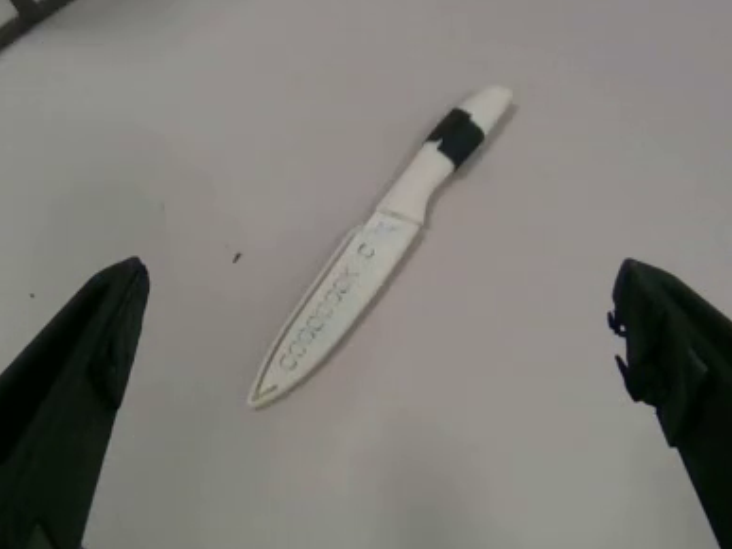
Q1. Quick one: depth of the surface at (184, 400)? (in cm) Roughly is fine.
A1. About 26 centimetres from the camera.

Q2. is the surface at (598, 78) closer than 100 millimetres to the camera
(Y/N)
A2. N.

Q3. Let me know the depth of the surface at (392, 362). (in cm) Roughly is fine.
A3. Roughly 26 centimetres.

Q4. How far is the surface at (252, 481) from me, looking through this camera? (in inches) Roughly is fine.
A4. Looks like 10 inches.

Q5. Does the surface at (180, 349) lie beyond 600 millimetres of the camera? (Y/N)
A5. N.

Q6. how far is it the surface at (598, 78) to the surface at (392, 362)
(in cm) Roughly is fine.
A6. I get 19 centimetres.

